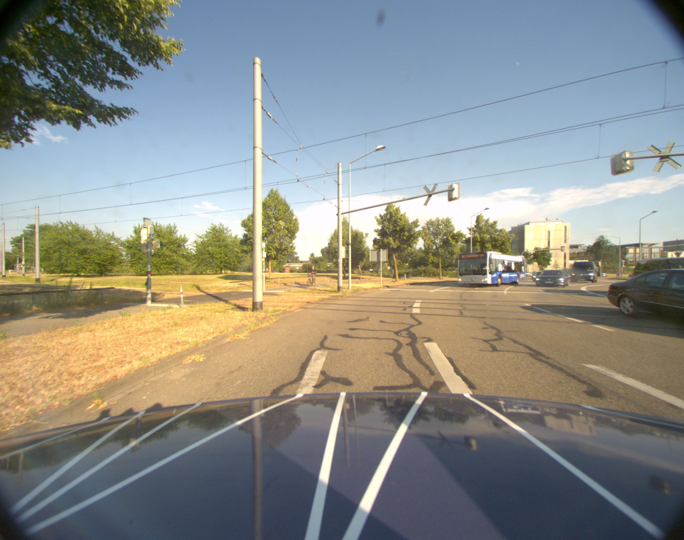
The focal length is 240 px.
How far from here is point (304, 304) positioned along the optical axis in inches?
455

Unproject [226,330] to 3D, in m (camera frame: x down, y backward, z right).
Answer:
(1.47, -6.12, -2.99)

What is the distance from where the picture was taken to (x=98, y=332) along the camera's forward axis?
626 cm

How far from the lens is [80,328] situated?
22.1 feet

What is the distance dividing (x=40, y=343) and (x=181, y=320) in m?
2.75

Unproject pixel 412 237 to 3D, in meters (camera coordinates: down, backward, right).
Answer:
(-3.78, -25.75, 7.40)

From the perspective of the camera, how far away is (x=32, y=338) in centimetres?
592

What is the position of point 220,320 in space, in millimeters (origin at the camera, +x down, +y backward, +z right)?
(1498, -7553, -3866)

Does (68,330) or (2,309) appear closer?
(68,330)

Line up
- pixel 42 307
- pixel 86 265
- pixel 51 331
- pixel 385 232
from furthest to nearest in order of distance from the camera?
pixel 86 265 → pixel 385 232 → pixel 42 307 → pixel 51 331

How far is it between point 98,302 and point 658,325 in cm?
2013

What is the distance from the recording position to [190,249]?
150 ft

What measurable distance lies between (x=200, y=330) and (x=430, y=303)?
31.3 feet

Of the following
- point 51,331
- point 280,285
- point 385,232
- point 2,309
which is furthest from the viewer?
point 385,232

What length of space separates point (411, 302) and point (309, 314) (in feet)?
18.6

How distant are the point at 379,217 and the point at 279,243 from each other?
12.1 meters

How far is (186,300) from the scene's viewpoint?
13829 mm

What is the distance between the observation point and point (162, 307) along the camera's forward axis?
10.7 meters

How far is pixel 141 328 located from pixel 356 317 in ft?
20.4

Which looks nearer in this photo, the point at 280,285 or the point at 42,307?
the point at 42,307

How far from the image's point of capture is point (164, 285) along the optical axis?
23970 mm

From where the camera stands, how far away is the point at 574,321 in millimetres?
7347

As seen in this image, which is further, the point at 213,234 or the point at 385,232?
the point at 213,234
